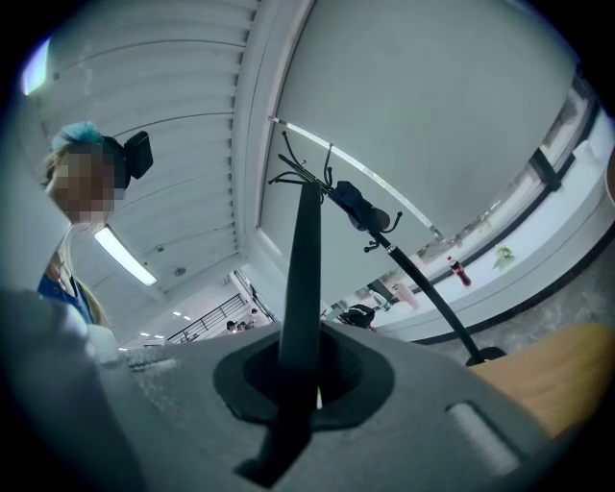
Verify: the point at (326, 226) has smaller depth from the camera than the point at (293, 267).
no
I wonder if the point at (298, 330) is further away from the camera than the point at (345, 220).
no
What distance is the point at (315, 360) from the camera at? (in inches) No need to be exact.
Maybe 3 inches.
What's the depth of the point at (350, 126) in this frame? (in inches) No need to be exact.
Estimated at 36 inches.
If I'm looking through this camera, how far away is the point at (437, 282)? (in inches) No need to be exact.
40 inches.
